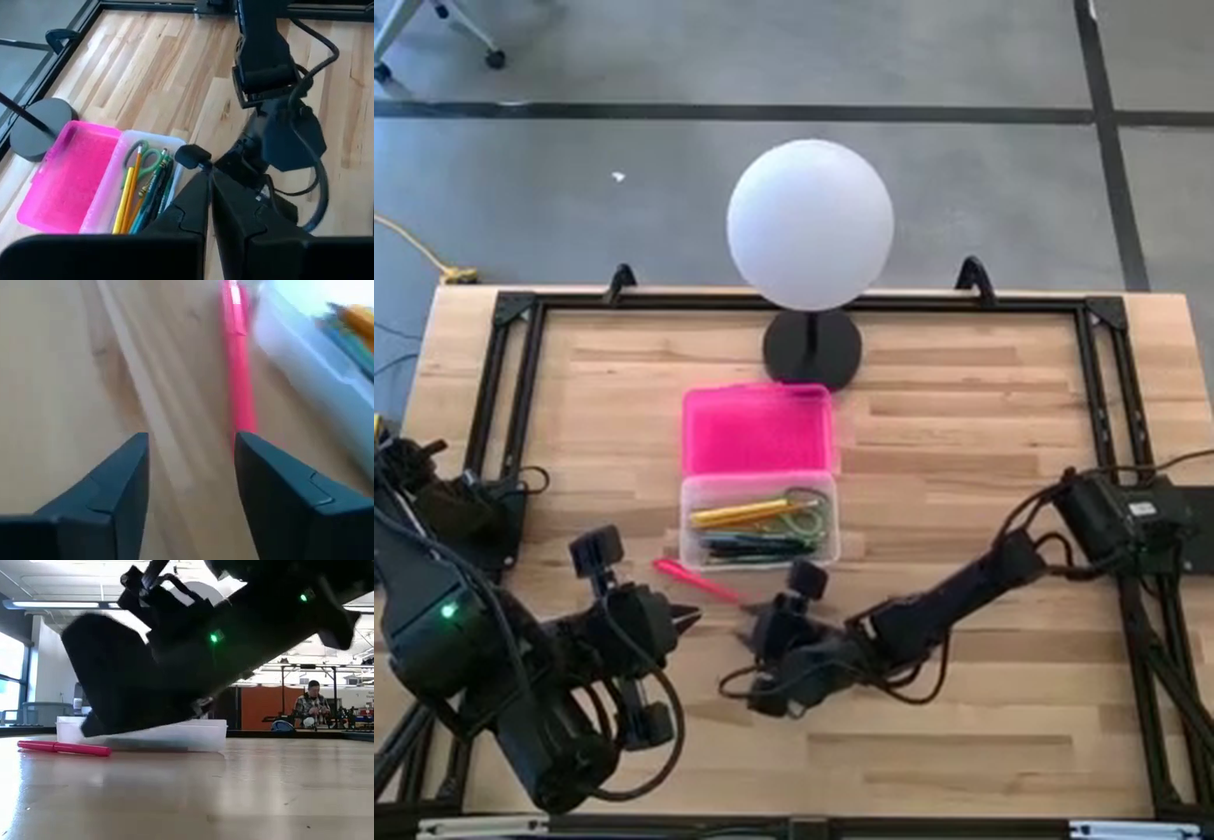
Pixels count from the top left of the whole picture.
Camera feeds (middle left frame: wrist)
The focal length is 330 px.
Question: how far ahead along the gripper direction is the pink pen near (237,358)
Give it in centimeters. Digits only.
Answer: 6.3

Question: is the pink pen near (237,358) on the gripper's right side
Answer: Yes.

